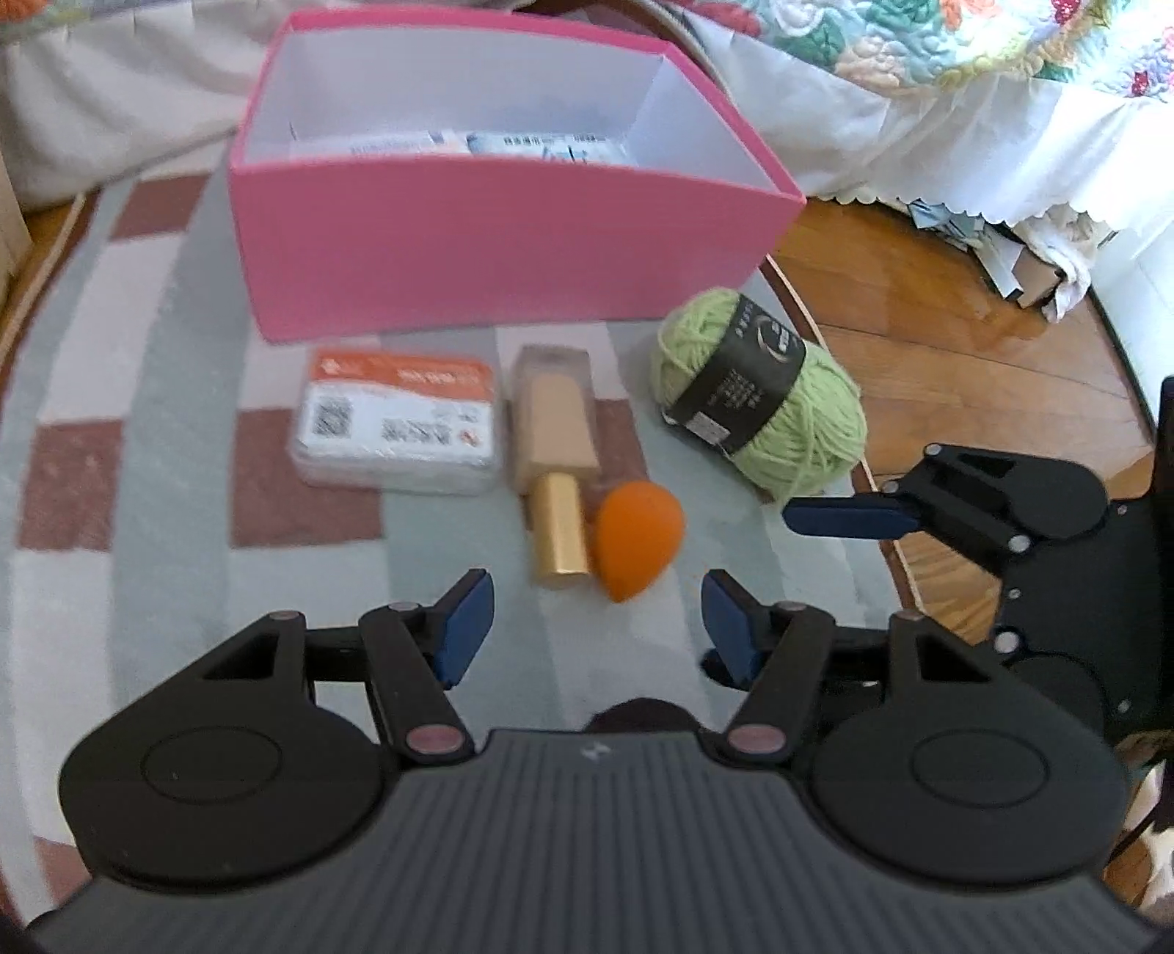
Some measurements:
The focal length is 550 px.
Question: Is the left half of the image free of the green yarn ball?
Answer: yes

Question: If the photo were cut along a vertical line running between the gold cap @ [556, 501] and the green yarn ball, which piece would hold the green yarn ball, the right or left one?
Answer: right

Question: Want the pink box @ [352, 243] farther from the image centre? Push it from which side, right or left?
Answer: right

